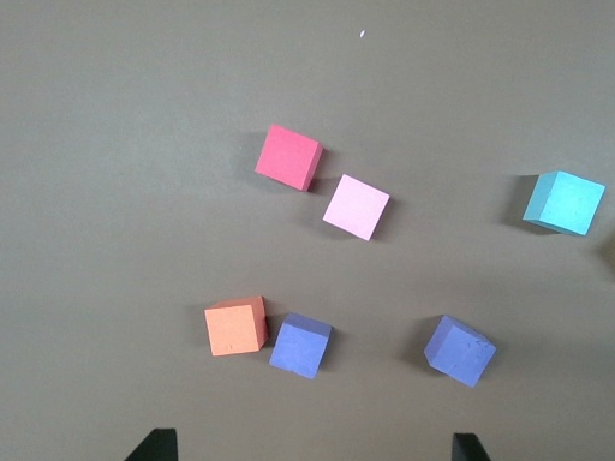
Which way would a fan aimed from the pink block at (288,159) at the light blue cube at (457,351) push the air, left or right as seen by the camera?
A) left B) right
Answer: B) right
Coming at the light blue cube at (457,351) from the side nearest the gripper: is that from the left or right in the image?
A) right B) left
Answer: B) left
